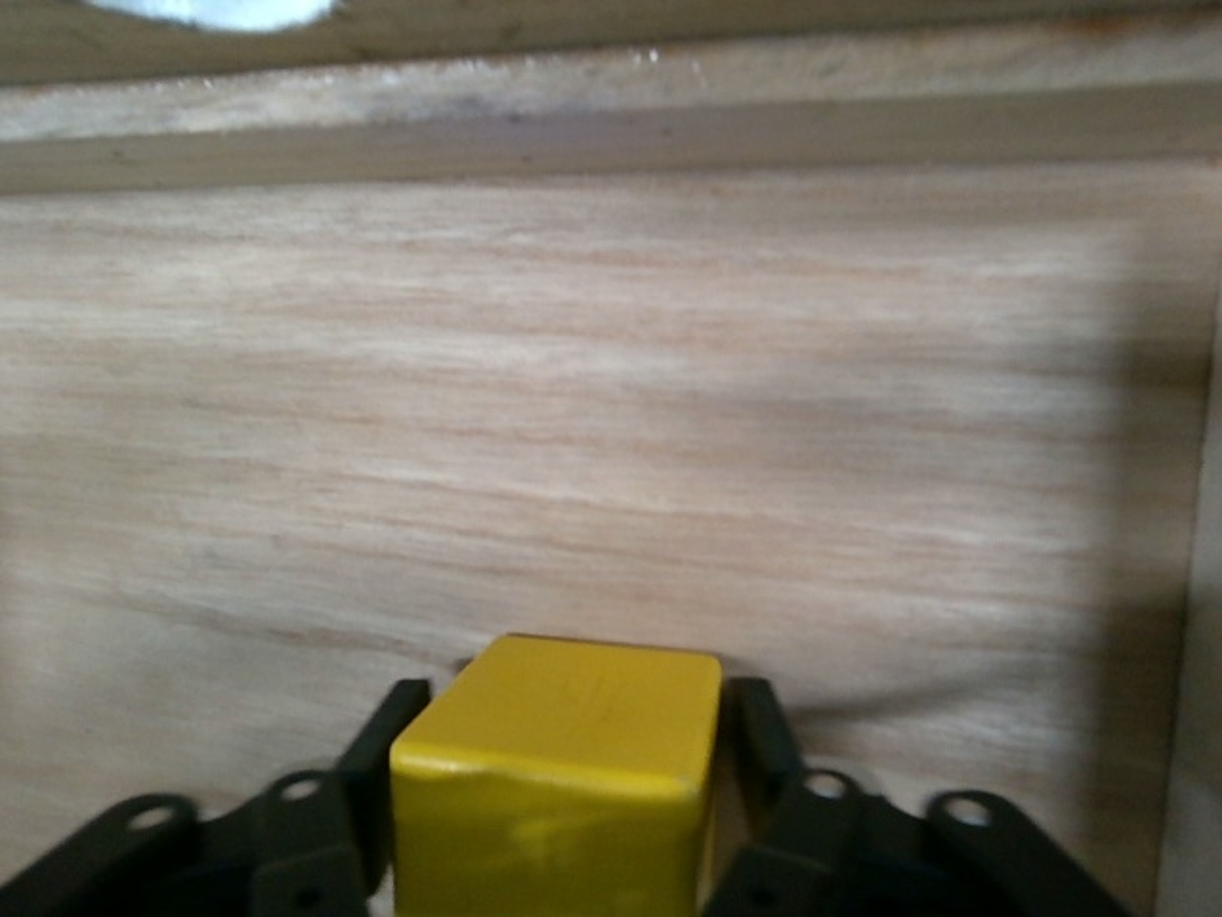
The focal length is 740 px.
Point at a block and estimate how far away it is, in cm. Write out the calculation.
Position in the image: (558, 767)
Endpoints: (390, 775), (713, 775)
Apparent size = 713 - 390 = 323 px
Real size: about 5.0 cm
Depth = focal length * real size / apparent size = 740 * 5.0 / 323 = 11.5 cm
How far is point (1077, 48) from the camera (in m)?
0.099
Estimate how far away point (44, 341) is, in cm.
17.4
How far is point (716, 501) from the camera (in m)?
0.151
